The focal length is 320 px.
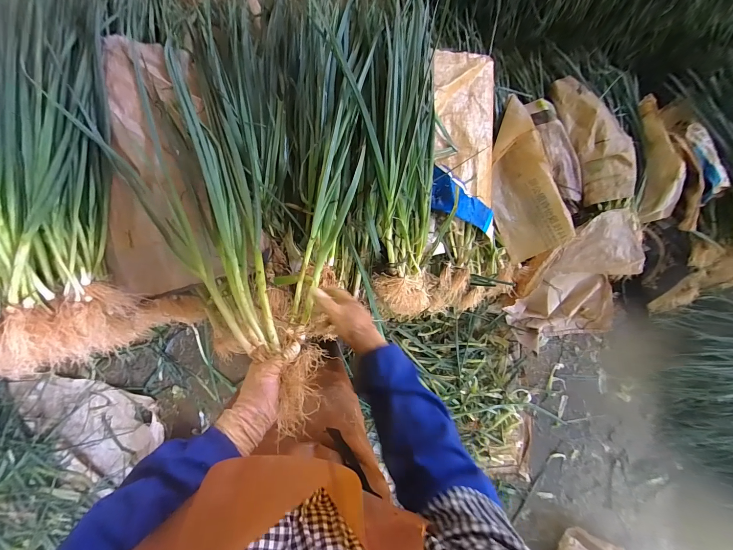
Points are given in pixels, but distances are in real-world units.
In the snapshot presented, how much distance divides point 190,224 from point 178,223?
2.8 cm

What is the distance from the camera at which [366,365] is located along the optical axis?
1.542ft

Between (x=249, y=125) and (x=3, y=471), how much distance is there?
153.0 cm

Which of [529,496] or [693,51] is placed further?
[529,496]

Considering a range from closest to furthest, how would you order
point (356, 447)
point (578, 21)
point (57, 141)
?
point (356, 447) < point (57, 141) < point (578, 21)

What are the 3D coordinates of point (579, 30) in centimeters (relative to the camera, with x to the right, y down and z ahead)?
(77.3, -88.7, 115.1)

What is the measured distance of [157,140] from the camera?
0.653 metres

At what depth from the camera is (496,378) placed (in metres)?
1.292

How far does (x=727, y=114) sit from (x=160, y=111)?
5.340 ft

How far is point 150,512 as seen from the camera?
311mm

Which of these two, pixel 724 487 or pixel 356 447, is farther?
pixel 724 487

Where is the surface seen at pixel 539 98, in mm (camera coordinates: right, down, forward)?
(563, -574, 1033)

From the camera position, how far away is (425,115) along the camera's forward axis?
0.680 meters

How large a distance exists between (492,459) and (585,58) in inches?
64.88

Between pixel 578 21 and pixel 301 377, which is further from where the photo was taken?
pixel 578 21

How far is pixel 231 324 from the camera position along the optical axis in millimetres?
509

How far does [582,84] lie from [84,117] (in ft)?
4.532

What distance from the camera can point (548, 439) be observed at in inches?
58.10

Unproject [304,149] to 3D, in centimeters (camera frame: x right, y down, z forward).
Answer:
(-13.0, -26.5, 66.9)

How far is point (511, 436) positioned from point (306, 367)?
1.343 meters

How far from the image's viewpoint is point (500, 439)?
141.8 cm

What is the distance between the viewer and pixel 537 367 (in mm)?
1305

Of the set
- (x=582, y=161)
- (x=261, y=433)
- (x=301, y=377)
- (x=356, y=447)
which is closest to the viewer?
(x=261, y=433)
